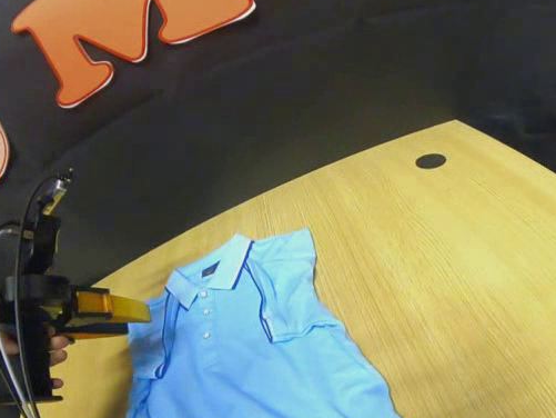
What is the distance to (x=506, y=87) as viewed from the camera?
589mm

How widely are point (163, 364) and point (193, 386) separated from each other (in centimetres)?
6.6

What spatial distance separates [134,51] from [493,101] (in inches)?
26.21

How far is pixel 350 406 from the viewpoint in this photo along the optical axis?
0.267 m

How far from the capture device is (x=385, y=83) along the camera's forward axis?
591 millimetres

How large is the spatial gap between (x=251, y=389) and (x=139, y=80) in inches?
20.93

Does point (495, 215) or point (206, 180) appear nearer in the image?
point (495, 215)

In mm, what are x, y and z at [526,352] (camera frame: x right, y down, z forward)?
(214, 133, 228)

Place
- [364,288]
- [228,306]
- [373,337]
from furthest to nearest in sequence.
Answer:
[228,306] > [364,288] > [373,337]

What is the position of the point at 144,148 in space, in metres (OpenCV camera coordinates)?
(-0.237, -0.130, 0.596)

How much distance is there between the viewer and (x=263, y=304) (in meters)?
0.414

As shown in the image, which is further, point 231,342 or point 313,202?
point 313,202

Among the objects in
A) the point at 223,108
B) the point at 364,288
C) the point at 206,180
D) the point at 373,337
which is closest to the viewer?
the point at 373,337

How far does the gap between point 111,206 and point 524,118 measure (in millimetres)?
848

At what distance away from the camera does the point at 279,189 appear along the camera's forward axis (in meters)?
0.695

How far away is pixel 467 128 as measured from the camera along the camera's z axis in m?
0.616

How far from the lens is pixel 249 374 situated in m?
0.346

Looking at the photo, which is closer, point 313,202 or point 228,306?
point 228,306

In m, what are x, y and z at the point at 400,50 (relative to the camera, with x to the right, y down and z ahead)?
(0.190, -0.328, 0.546)

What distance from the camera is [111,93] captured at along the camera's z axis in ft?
1.707

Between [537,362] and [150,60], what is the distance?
66.4 centimetres

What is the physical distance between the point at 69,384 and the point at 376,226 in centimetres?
60.0

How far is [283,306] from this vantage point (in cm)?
40.1
